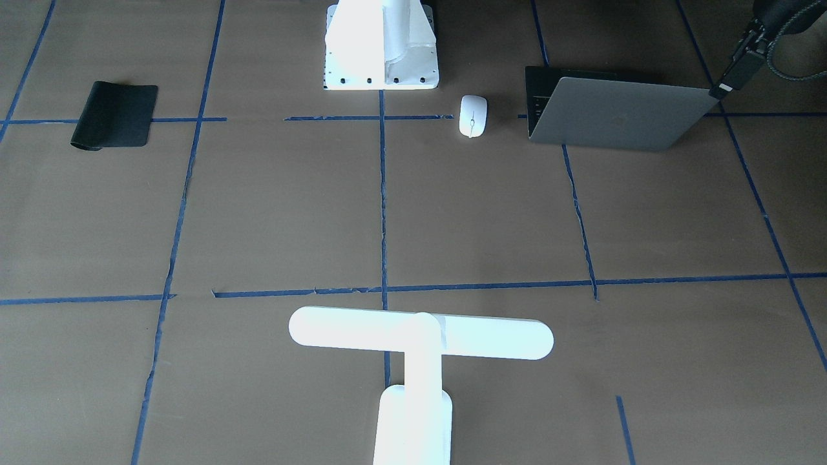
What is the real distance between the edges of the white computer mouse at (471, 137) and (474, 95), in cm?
10.7
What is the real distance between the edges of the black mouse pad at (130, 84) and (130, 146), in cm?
16.0
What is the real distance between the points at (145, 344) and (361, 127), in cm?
59.1
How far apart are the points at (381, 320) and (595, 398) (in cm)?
49.6
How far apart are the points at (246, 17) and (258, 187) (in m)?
0.496
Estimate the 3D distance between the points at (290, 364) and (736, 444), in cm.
76.9
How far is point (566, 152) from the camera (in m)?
0.977
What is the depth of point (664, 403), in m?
0.777
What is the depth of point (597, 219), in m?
0.918
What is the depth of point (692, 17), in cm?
118.2
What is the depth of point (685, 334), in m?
0.822
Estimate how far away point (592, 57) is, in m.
1.108
